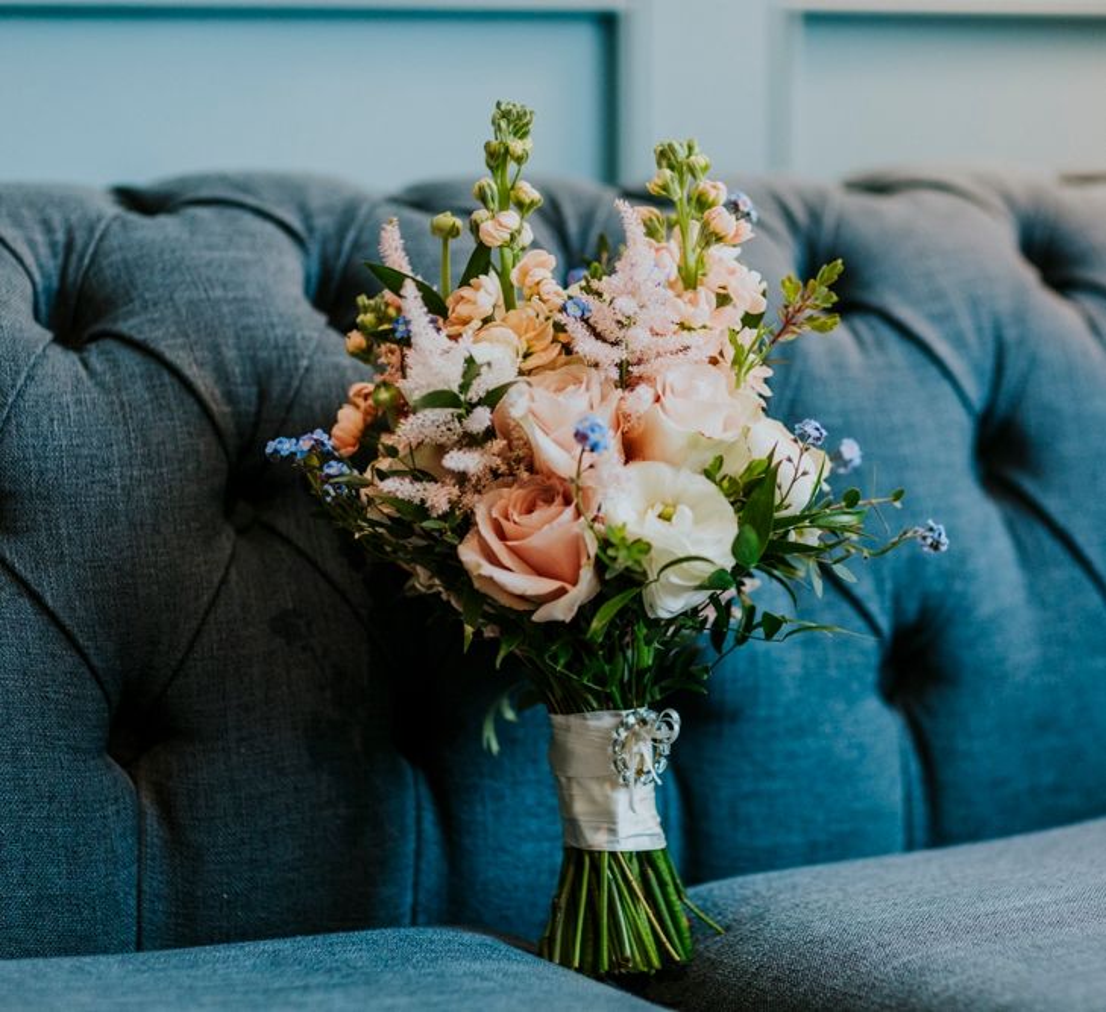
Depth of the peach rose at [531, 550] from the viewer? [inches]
35.5

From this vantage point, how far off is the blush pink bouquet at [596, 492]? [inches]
35.6

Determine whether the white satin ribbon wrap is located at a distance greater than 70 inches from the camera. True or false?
false

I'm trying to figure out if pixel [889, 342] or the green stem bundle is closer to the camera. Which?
green stem bundle

